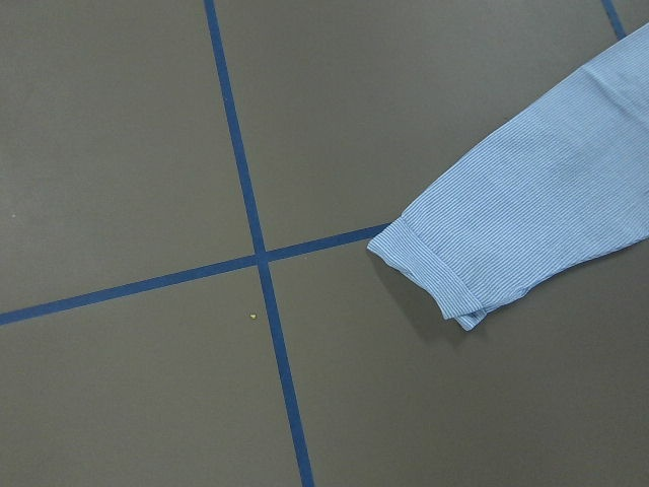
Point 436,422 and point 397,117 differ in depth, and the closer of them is point 436,422.
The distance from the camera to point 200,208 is 44.2 cm.
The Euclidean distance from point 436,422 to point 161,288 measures 26.7 cm.
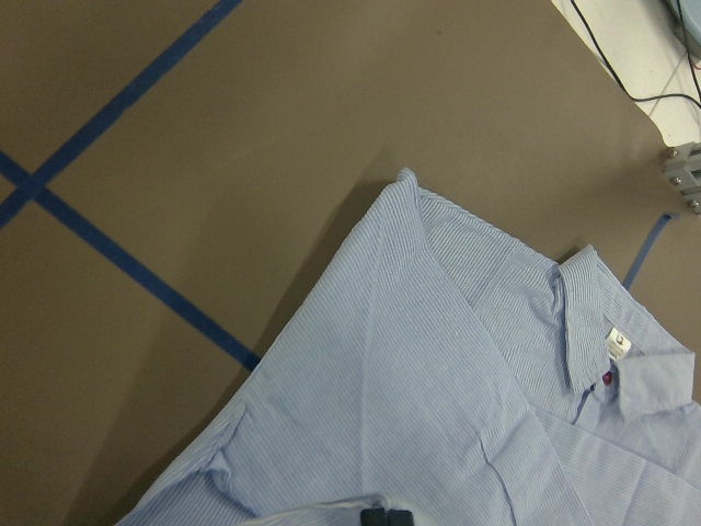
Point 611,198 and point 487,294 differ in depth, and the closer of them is point 487,294.
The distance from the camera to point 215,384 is 31.6 cm.
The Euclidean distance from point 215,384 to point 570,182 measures 34.1 cm.
